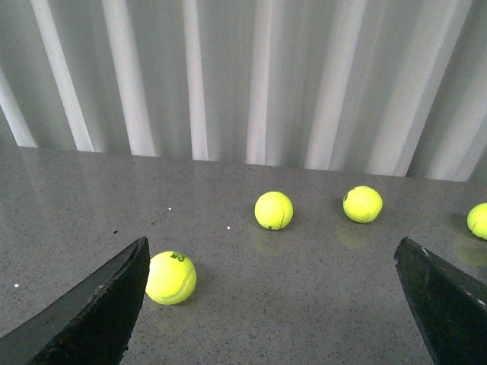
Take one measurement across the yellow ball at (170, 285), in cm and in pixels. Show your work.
Actual size: about 6.5 cm
Edge pixels: (167, 305), (176, 252)
Size in the image = sqrt((176 - 167)^2 + (305 - 252)^2) = 54 px
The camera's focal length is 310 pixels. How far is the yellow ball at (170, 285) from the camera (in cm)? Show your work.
Distance = focal length * actual size / size in the image = 310 * 6.5 / 54 = 37.3 cm
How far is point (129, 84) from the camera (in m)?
0.655
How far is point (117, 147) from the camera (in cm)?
78.4
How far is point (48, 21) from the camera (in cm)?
58.1
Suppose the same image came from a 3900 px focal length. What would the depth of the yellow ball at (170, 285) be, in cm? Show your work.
Distance = focal length * actual size / size in the image = 3900 * 6.5 / 54 = 469.4 cm
